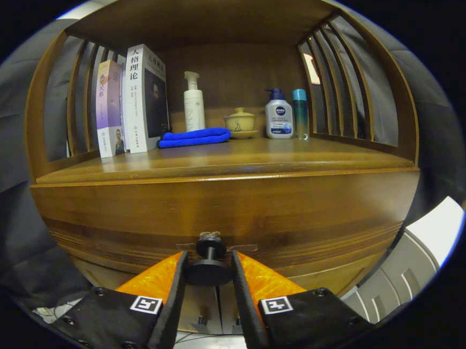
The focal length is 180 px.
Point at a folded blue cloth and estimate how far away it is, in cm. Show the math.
Location: (195, 137)
Endpoints: (159, 141), (230, 134)
Size in the image = √((230 - 159)² + (141 - 134)²) = 71 px
Physical size ≈ 13.2 cm
Distance from the camera = focal length · physical size / size in the image = 180 · 13.2 / 71 = 33.5 cm
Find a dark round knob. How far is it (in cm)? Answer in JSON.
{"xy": [210, 267], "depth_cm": 11.5}
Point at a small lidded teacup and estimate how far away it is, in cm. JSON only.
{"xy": [240, 121], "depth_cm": 35.1}
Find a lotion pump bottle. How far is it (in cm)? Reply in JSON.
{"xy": [278, 115], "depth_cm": 34.1}
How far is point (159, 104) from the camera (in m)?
0.346
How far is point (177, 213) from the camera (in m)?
0.147
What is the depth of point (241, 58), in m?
0.372
